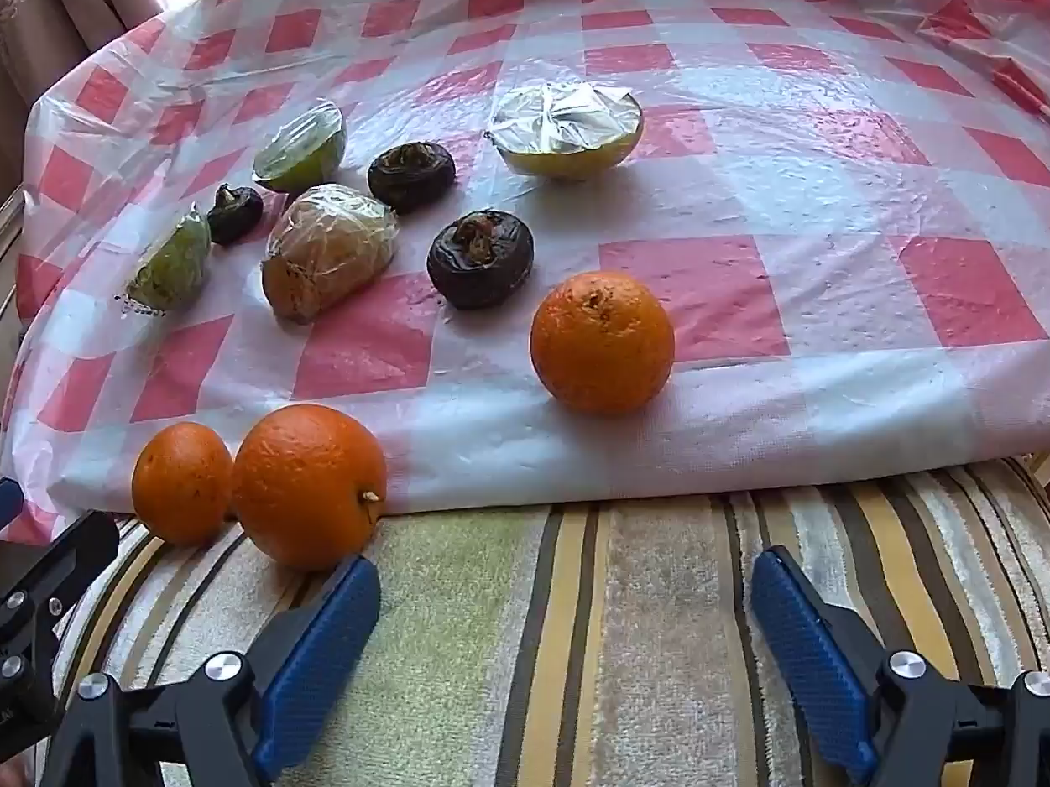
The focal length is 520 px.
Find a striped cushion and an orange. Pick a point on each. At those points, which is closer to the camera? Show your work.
Striped cushion: pixel (566, 751), depth ~ 7.9 cm
Orange: pixel (603, 338), depth ~ 12.1 cm
Depths: 7.9 < 12.1
Closer to the camera: striped cushion
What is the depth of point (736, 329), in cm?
15.1
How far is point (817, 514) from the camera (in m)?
0.12
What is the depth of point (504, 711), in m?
0.09
